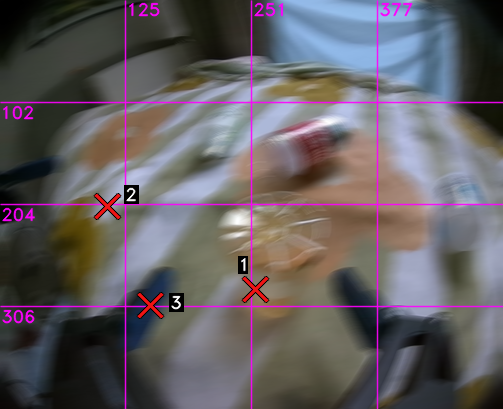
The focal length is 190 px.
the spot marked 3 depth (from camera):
3.1 in.
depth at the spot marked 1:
4.3 in.
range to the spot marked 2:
9.7 in.
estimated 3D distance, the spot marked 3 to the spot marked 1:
2.4 in.
